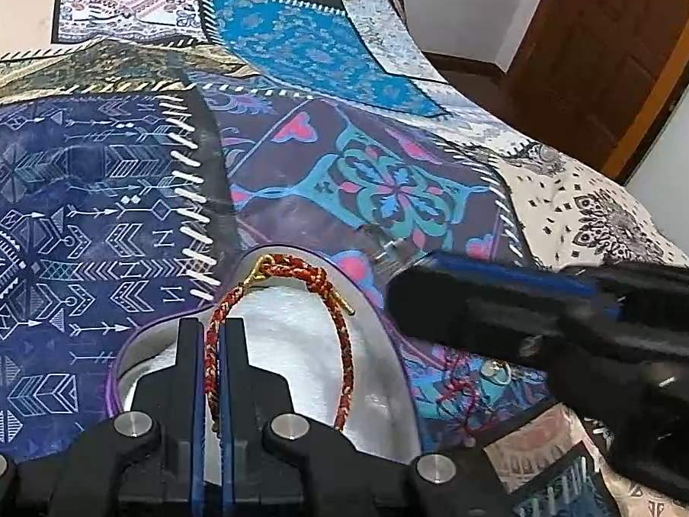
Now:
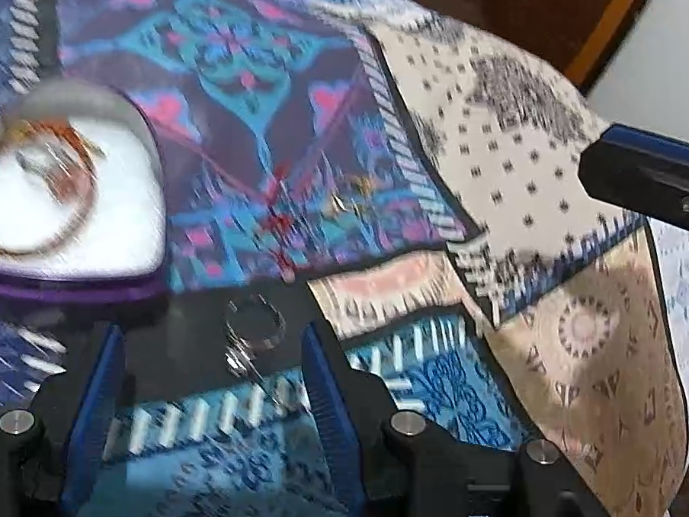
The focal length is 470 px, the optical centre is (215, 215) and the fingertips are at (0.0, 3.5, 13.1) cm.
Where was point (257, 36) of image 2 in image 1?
[414, 183]
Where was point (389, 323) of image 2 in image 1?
[542, 473]
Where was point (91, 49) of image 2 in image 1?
[266, 194]
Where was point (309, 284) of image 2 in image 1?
[485, 448]
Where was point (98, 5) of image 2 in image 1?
[260, 136]
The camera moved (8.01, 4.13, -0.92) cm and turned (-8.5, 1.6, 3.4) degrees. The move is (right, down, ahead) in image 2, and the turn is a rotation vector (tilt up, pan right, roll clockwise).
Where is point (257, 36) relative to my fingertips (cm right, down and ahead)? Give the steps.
Match in image 1: (414, 183)
Lens distortion: too large to triangulate
Depth by eye ≈ 25.8 cm
Right of the camera ≈ 2.4 cm
Down from the camera ≈ -10.4 cm
From the fingertips = (right, down, depth) - fingertips = (2.4, -10.4, 25.8) - (0.0, 3.5, 13.1) = (2.4, -13.9, 12.7) cm
If I closed now, would that point be between the fingertips? no
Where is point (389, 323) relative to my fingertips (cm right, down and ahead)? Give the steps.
Match in image 1: (542, 473)
Lens distortion: too large to triangulate
Depth by eye ≈ 18.0 cm
Right of the camera ≈ 7.2 cm
Down from the camera ≈ 4.4 cm
From the fingertips = (right, down, depth) - fingertips = (7.2, 4.4, 18.0) - (0.0, 3.5, 13.1) = (7.2, 0.9, 4.9) cm
If I closed now, would that point be between the fingertips? no
